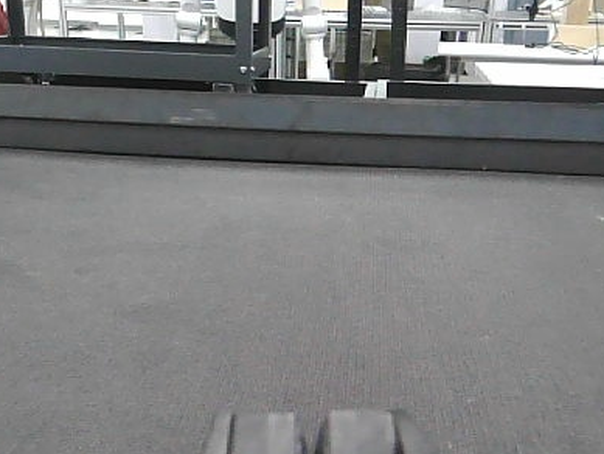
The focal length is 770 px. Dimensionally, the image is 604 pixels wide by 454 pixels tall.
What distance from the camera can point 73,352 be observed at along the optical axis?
0.463 m

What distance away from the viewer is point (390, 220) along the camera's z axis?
72.2 centimetres

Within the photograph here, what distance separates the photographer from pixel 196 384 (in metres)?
0.428

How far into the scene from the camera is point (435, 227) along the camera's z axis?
2.309 feet

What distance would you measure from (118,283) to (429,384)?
252 mm

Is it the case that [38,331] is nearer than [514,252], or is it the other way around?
[38,331]

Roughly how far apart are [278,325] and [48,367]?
0.479ft

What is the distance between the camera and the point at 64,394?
41.6 centimetres

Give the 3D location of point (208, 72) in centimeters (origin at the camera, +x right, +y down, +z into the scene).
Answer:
(-19.2, -32.0, 159.8)

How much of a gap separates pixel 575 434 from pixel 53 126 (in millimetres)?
754

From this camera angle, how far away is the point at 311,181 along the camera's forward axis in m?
0.852

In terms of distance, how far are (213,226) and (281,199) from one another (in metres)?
0.106

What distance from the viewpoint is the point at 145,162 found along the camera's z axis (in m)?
0.915

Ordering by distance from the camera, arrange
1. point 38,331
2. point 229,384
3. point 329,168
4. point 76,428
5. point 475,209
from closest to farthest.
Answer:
1. point 76,428
2. point 229,384
3. point 38,331
4. point 475,209
5. point 329,168

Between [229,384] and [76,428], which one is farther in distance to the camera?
[229,384]

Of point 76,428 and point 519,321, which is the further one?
point 519,321

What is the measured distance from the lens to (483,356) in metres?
0.467

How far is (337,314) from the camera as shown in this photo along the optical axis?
1.711ft

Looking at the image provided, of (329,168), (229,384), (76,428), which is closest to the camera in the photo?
(76,428)

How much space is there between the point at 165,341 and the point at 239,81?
47.07 inches

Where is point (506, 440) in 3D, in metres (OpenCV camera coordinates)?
(0.103, 0.108, 0.384)

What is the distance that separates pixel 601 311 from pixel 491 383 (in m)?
0.144

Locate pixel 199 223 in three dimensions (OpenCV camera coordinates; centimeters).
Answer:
(-9.5, -0.4, 70.8)
